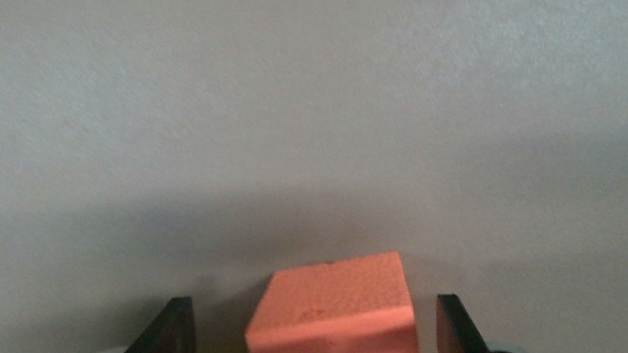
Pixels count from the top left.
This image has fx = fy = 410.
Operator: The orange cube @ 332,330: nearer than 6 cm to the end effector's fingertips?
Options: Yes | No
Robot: Yes
